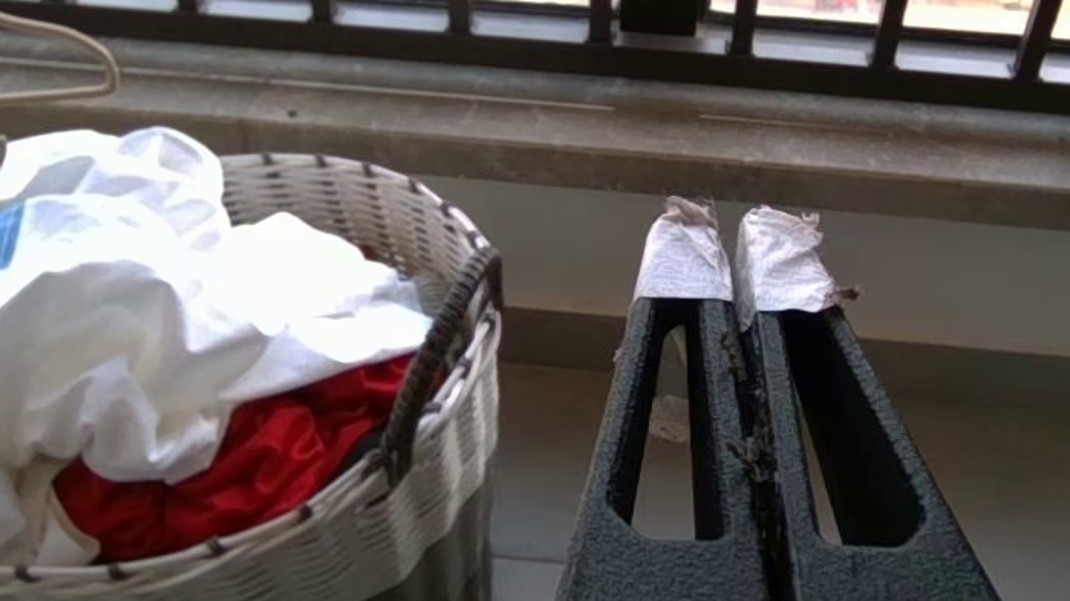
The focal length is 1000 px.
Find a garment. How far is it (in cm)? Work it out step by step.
Location: (303, 430)
Edges: (230, 418), (266, 521)
Size in pixels = √((266 − 230)² + (521 − 418)²) = 109 px
True size ≈ 5.7 cm
Depth = focal length × true size / size in pixels = 1000 × 5.7 / 109 = 52.3 cm
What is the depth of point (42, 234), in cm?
52.4
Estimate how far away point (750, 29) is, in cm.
87.9
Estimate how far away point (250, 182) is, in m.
0.728
